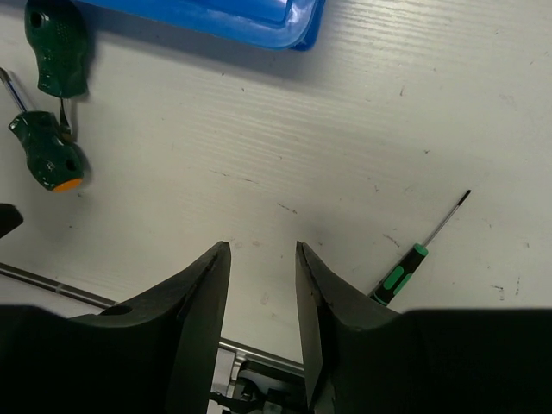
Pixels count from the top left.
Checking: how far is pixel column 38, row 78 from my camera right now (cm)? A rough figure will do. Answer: 23 centimetres
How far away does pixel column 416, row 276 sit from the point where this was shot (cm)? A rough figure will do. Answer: 25 centimetres
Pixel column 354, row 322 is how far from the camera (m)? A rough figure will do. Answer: 0.07 metres
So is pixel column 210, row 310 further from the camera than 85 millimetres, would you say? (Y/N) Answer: Y
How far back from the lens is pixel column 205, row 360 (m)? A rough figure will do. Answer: 0.10 metres
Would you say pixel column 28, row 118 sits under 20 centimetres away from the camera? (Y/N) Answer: N
